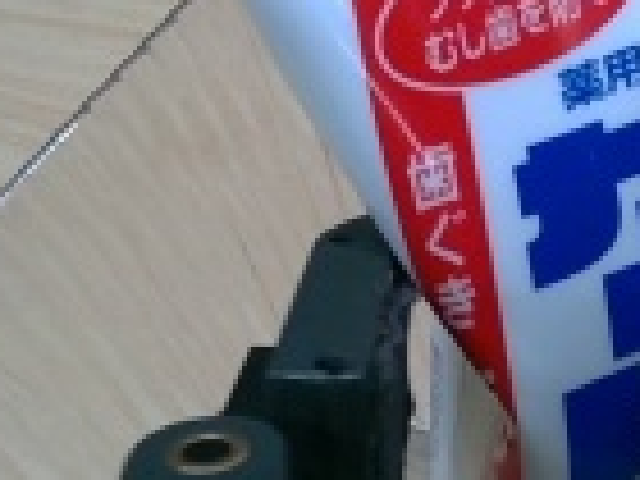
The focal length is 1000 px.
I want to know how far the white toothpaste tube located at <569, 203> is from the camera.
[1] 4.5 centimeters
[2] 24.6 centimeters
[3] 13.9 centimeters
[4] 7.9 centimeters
4
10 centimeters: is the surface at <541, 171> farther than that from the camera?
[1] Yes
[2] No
2
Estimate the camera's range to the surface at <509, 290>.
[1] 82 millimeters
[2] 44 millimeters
1
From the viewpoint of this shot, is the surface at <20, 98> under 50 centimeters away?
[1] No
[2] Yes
2
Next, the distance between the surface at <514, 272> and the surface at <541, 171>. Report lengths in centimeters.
0.9 centimeters
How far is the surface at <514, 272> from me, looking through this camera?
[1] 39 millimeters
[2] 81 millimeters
2
